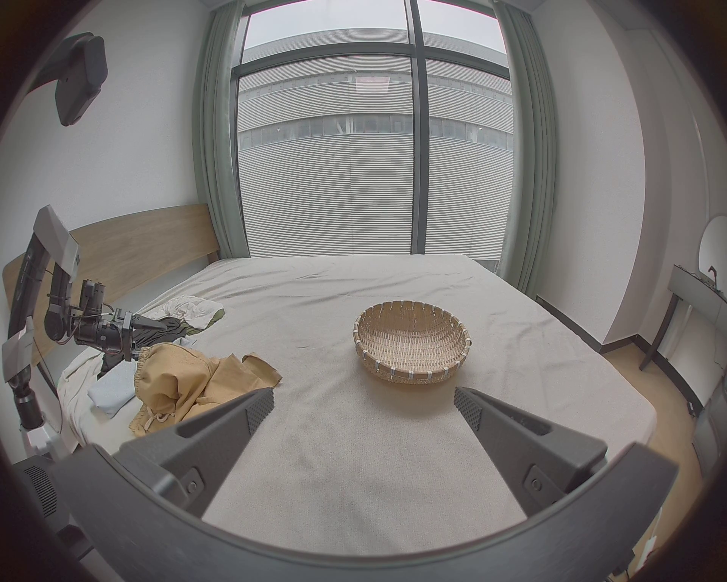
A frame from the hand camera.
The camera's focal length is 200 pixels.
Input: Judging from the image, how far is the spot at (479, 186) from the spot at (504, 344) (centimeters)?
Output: approximately 124.9 cm
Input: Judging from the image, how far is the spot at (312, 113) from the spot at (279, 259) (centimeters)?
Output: approximately 111.3 cm
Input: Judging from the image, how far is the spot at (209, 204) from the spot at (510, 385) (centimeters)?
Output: approximately 194.7 cm
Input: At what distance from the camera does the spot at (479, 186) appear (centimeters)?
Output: approximately 119.5 cm
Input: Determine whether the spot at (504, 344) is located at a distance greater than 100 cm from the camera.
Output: nope
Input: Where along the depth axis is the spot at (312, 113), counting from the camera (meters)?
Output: approximately 1.095 m
